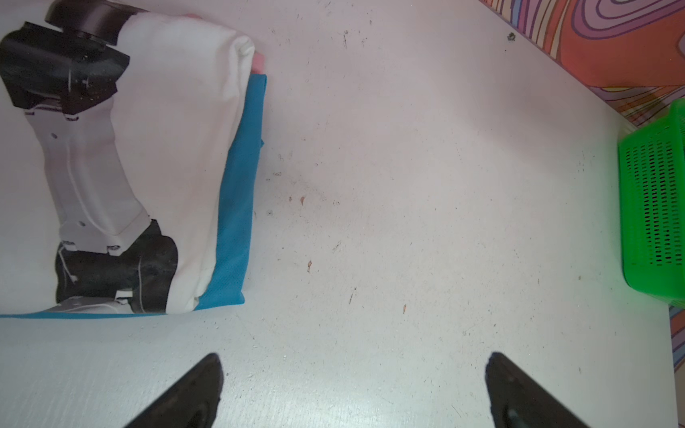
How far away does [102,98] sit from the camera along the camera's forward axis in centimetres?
19.2

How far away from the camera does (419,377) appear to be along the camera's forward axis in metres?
0.301

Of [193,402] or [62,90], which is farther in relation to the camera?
[62,90]

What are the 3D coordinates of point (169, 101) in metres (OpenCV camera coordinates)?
(-0.126, -0.077, 0.203)

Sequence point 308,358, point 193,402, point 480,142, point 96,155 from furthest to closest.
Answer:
1. point 480,142
2. point 308,358
3. point 96,155
4. point 193,402

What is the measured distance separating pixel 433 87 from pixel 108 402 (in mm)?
459

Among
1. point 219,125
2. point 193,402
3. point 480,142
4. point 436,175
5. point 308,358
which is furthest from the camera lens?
point 480,142

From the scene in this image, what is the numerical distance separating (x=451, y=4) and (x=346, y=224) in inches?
15.03

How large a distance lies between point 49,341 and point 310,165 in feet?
0.784

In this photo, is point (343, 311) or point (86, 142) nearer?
point (86, 142)

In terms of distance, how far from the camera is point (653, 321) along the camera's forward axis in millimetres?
502

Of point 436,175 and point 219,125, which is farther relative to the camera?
point 436,175

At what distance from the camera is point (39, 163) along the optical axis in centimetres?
17.1

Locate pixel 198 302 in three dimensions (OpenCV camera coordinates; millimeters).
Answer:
(-106, 61, 204)

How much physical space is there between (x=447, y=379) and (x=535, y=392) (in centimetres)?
29.1

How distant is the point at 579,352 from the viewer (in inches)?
16.08

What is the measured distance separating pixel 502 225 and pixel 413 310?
194 mm

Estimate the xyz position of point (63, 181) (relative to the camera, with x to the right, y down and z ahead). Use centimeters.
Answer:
(-16.9, -1.8, 17.1)

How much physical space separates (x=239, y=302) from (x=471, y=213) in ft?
1.014

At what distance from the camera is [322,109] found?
0.308m

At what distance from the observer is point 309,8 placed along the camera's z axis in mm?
323

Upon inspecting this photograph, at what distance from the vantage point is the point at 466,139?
387 mm

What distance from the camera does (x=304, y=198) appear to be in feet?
0.933
